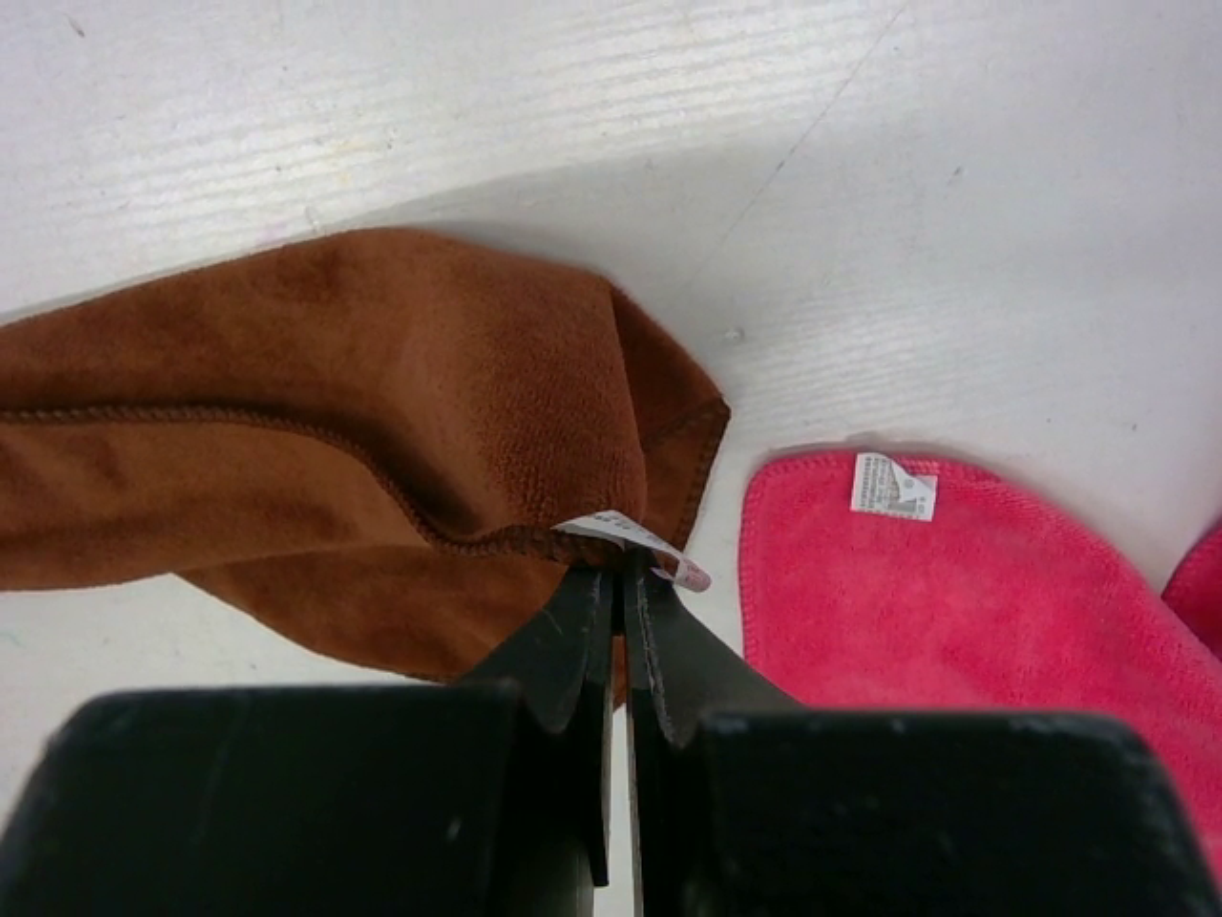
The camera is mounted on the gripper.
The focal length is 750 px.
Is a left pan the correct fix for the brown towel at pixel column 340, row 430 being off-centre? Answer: yes
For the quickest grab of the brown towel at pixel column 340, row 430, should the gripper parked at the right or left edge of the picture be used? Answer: left
